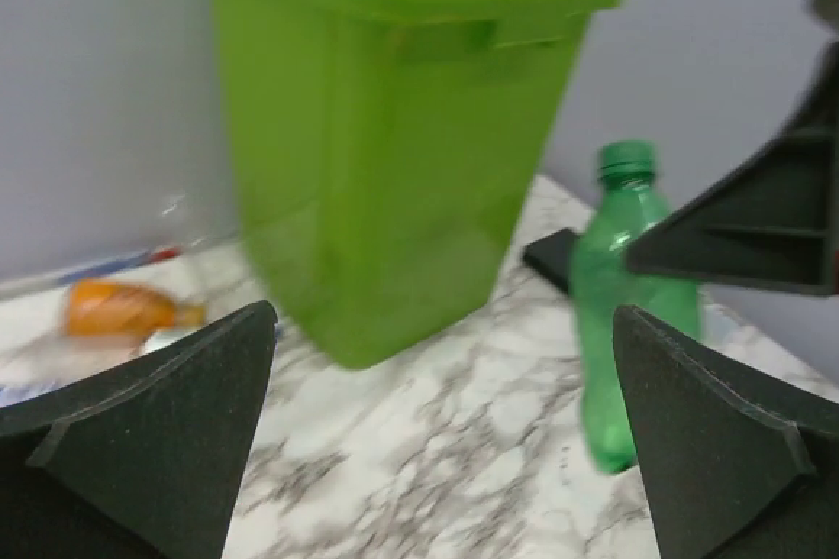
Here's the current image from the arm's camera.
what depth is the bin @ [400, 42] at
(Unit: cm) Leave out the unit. 36.5
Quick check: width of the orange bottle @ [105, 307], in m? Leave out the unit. 0.049
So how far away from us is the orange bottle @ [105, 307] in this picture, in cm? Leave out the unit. 50.6
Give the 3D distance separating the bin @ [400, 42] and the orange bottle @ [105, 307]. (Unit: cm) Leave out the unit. 36.7
